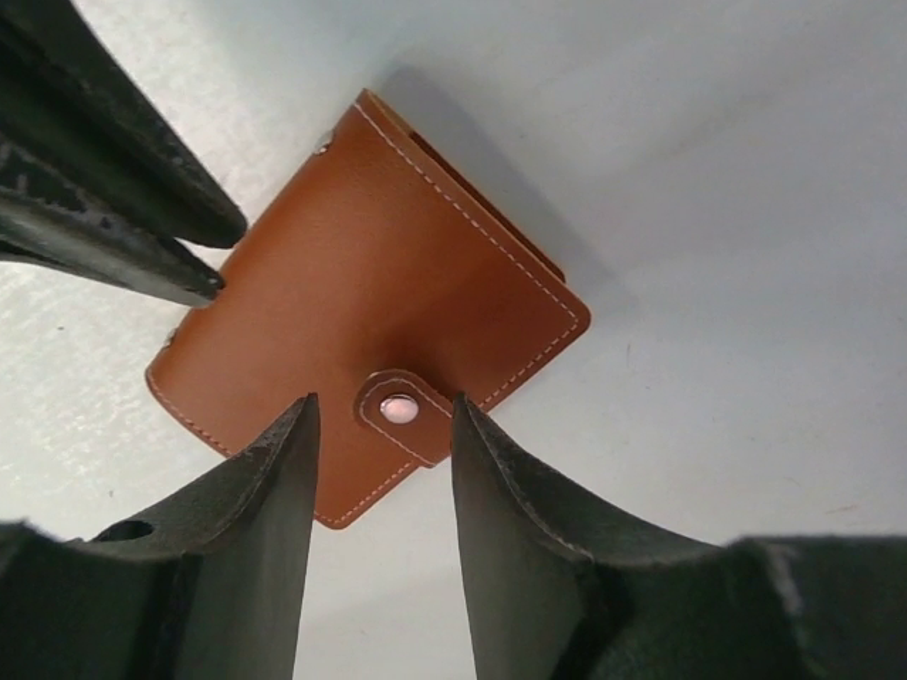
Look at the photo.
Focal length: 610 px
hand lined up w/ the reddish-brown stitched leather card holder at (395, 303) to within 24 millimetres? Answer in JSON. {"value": true}
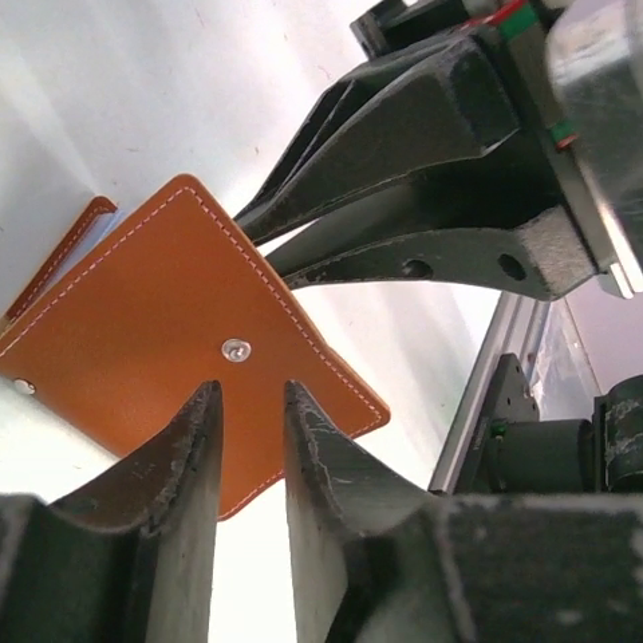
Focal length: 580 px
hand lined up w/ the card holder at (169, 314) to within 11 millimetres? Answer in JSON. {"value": false}
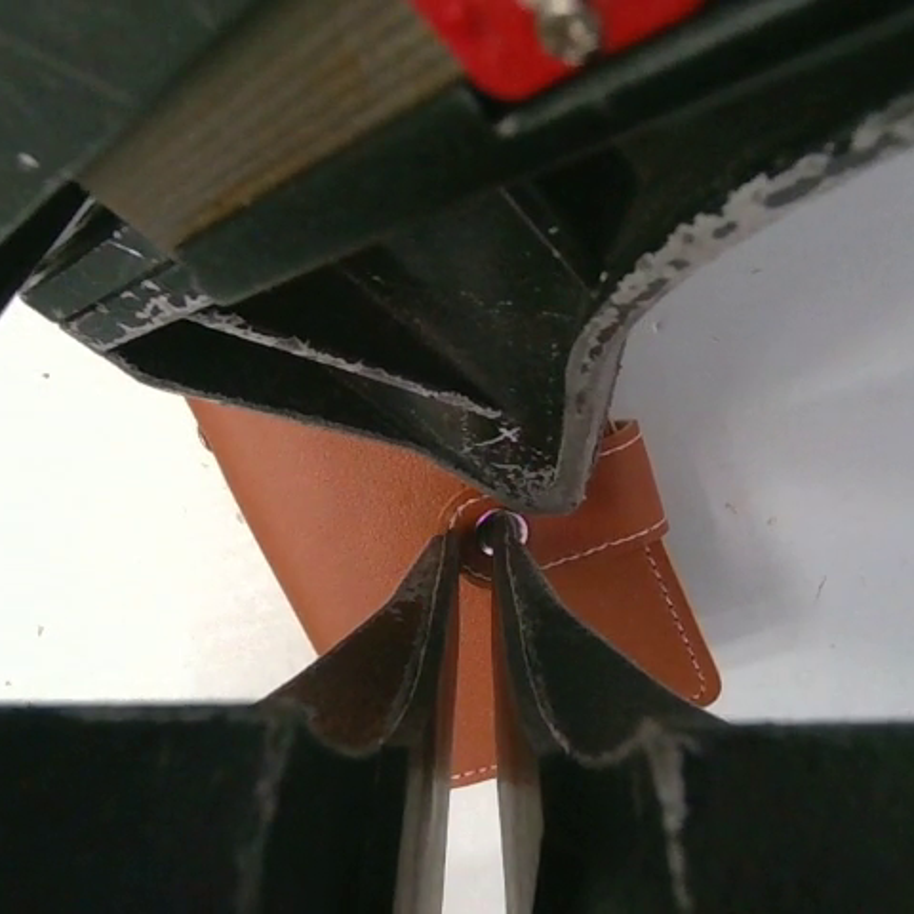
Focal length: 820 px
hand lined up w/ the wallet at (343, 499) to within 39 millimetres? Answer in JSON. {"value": true}
